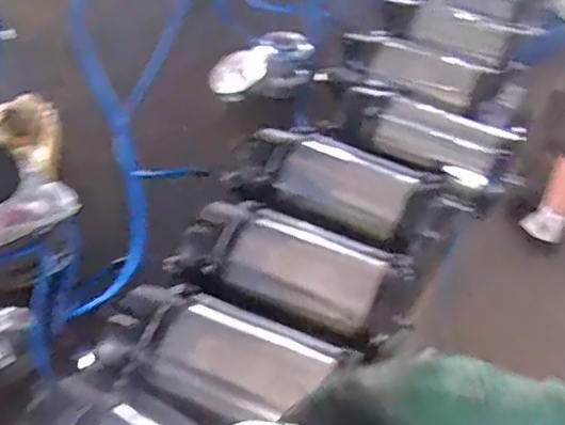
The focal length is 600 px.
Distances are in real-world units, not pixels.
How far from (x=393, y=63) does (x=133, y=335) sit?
2.184 ft

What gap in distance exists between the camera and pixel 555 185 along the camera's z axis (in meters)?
1.893

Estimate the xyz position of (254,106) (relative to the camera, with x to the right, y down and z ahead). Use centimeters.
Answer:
(-5.4, -20.4, 115.0)

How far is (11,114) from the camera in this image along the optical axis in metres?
0.910

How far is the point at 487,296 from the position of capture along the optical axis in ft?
7.618

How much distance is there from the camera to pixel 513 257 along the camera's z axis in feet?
7.144

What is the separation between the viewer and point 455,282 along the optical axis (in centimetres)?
229.9

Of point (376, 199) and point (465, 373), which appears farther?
point (376, 199)

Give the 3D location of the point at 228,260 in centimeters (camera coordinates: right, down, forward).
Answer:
(-6.3, 5.6, 70.2)

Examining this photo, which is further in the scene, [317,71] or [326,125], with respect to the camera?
[317,71]

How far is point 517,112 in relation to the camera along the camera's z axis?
2.488 m

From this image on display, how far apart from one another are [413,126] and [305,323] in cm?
36.4

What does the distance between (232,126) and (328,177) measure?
0.400m

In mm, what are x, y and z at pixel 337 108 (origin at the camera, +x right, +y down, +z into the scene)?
(86, -164, 943)

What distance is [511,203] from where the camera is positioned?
2020 millimetres

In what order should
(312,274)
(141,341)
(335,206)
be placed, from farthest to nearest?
(335,206) → (312,274) → (141,341)

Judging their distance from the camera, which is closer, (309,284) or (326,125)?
(309,284)

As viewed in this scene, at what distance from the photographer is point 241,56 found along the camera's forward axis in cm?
108.7

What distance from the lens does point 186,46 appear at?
106.4 centimetres

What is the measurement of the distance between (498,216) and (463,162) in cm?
131.1

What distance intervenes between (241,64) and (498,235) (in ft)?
4.557

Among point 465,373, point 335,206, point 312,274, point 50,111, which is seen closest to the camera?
point 465,373

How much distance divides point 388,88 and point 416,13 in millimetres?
248
